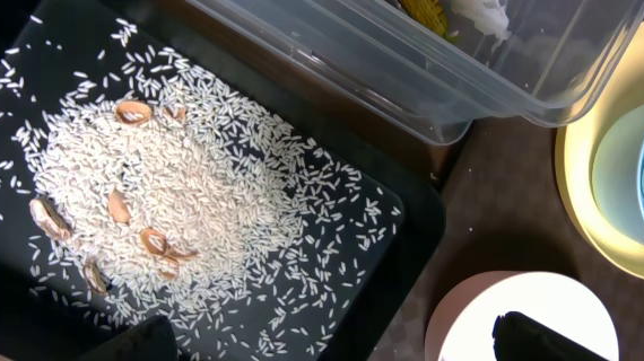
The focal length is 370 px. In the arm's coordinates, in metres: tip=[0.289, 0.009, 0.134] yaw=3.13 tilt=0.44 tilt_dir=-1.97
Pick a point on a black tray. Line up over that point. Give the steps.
Black tray: pixel (7, 309)
Where the gripper would land: (291, 244)
Gap right in the image: about -0.161 m
Gap up in the image: about -0.034 m
Image right, in the arm's axes = (cos(yaw), sin(yaw)) = (cos(3.13), sin(3.13)) = (-1.000, 0.012)
Image up, in the arm's axes = (-sin(yaw), cos(yaw)) = (-0.012, -1.000)
Move = gap right * image right + gap up * image up = -0.161 * (-1.000, 0.012) + (-0.034) * (-0.012, -1.000) = (0.161, 0.032) m
New position = tip + move = (0.289, 0.009) + (0.161, 0.032) = (0.450, 0.041) m
Distance to move = sqrt(0.161^2 + 0.032^2) = 0.164 m
Lined up to begin with (within 0.02 m)? 0.164 >= 0.02, so no
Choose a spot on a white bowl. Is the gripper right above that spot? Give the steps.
White bowl: pixel (545, 295)
Where the gripper would land: (291, 244)
Gap right in the image: about 0.162 m
Gap up in the image: about -0.030 m
Image right, in the arm's axes = (cos(yaw), sin(yaw)) = (cos(3.13), sin(3.13)) = (-1.000, 0.012)
Image up, in the arm's axes = (-sin(yaw), cos(yaw)) = (-0.012, -1.000)
Move = gap right * image right + gap up * image up = 0.162 * (-1.000, 0.012) + (-0.030) * (-0.012, -1.000) = (-0.162, 0.032) m
New position = tip + move = (0.289, 0.009) + (-0.162, 0.032) = (0.127, 0.041) m
Distance to move = sqrt((-0.162)^2 + 0.032^2) = 0.165 m
Lined up (within 0.02 m)? 0.165 >= 0.02, so no
